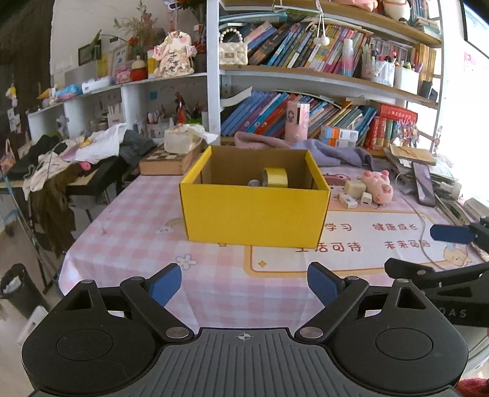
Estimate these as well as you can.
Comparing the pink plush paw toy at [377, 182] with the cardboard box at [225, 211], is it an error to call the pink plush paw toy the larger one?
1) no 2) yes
2) yes

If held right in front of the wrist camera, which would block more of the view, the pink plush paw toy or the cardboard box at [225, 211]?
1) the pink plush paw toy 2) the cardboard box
2) the cardboard box

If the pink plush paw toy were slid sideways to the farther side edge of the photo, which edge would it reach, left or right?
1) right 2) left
2) left

